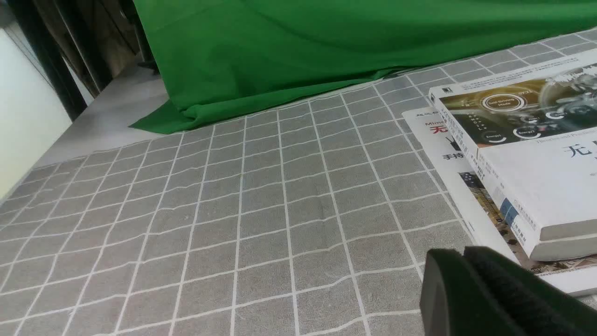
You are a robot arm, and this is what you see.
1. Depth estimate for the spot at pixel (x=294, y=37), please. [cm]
Approximately 64.1 cm
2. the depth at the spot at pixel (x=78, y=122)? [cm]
Approximately 86.3 cm
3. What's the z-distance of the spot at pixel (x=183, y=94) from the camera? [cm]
Approximately 69.3 cm
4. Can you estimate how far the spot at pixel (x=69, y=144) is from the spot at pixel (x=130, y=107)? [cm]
Approximately 14.1 cm
